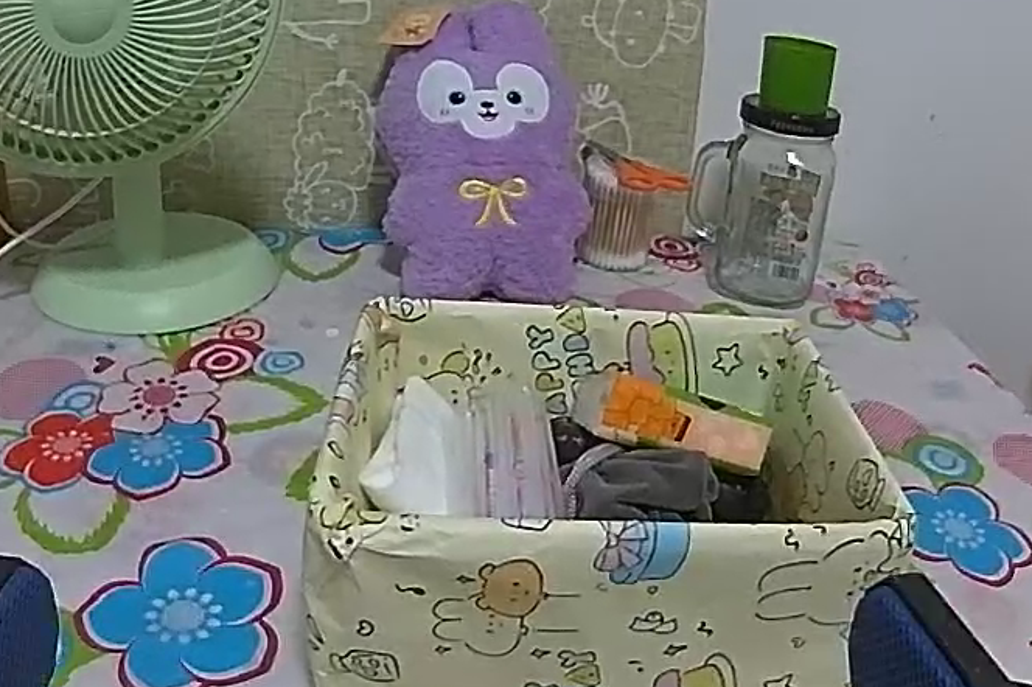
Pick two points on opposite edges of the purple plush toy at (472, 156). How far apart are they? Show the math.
True size ~ 13.0 cm
Endpoints: (387, 162), (576, 149)
Apparent size = sqrt((576 - 387)**2 + (162 - 149)**2) = 189 px
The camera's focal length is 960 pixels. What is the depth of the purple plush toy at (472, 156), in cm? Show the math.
Distance from the camera = focal length * true size / apparent size = 960 * 13.0 / 189 = 66.0 cm
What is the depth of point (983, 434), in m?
0.506
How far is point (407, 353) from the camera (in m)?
0.408
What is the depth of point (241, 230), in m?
0.690
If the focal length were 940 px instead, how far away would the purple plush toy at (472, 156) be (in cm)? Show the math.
Distance from the camera = focal length * true size / apparent size = 940 * 13.0 / 189 = 64.7 cm
